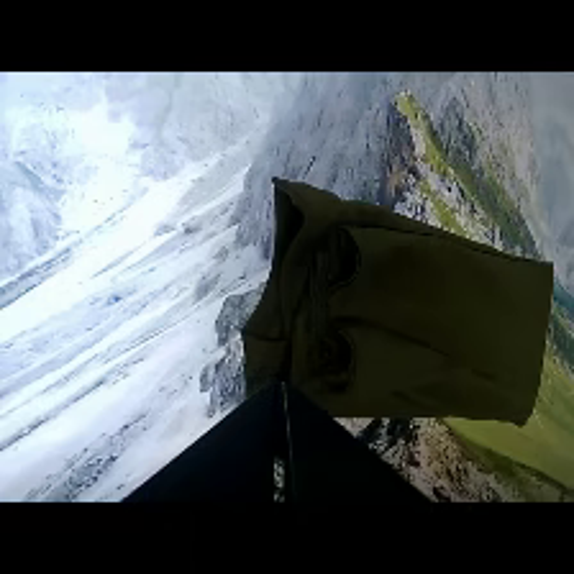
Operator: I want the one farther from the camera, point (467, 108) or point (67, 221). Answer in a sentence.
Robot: Checking point (467, 108) against point (67, 221), the farther from the camera turns out to be point (467, 108).
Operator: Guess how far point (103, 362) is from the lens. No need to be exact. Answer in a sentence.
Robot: The distance between the camera and point (103, 362) comes out to 0.46 meters.
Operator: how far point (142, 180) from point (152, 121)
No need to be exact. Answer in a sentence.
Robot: A straight line from point (142, 180) to point (152, 121) would be 0.04 meters long.
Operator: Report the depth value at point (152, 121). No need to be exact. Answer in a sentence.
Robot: The range from the camera to point (152, 121) is 0.45 meters.
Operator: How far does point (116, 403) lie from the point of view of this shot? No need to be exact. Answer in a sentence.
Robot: The photo places point (116, 403) at a depth of 0.47 meters.
